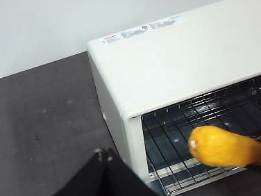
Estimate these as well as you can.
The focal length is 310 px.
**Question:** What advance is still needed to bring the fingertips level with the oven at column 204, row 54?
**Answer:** Around 341 millimeters

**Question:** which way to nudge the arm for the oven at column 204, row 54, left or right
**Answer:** Right

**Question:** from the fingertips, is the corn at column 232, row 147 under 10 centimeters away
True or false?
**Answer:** False

